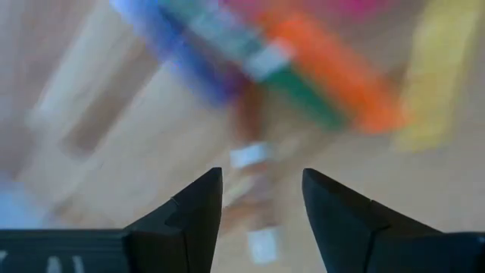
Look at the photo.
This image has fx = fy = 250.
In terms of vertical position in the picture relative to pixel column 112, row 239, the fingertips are further up.
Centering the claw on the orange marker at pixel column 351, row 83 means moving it 0.044 m right and 0.040 m up.
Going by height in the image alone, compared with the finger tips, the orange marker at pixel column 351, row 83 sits higher.
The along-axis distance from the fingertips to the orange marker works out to 0.030 m.
